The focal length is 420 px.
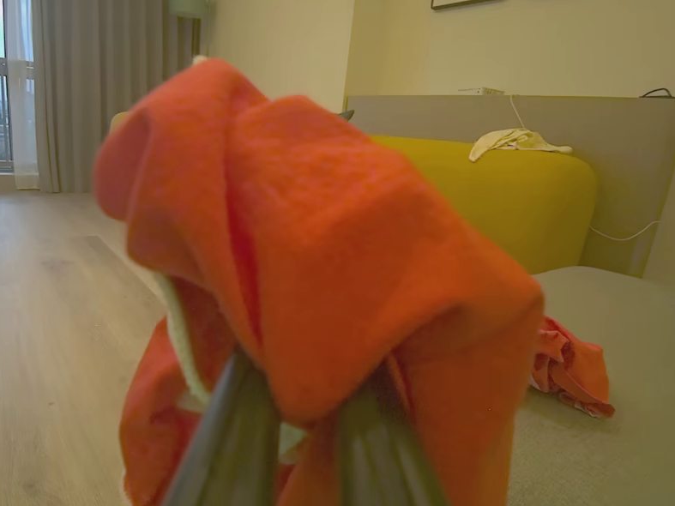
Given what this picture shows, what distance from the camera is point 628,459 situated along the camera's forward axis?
0.448 metres

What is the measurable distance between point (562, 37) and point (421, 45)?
2.405 ft

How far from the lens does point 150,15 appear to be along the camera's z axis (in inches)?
121.71

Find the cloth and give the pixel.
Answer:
(321, 256)

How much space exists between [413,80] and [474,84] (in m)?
0.378

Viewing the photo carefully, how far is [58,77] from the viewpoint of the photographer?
282.7 centimetres

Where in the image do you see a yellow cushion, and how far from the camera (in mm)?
(501,187), 1407 mm

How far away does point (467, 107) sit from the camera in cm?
174.1

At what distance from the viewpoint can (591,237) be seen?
1.489m

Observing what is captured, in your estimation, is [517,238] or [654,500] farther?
[517,238]

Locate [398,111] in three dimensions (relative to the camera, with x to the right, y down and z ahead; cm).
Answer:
(28.6, -67.2, 198.3)

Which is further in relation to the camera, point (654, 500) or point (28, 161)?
point (28, 161)

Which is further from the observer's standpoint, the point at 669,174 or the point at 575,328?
the point at 669,174

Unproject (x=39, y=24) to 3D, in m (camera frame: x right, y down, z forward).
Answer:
(-2.045, -1.564, 2.647)

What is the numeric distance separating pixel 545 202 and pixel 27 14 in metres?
3.415

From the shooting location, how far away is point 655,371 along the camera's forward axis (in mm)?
633

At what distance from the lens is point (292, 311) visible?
7.5 centimetres

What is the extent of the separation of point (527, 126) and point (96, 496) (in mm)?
1686

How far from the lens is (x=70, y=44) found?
2806 millimetres
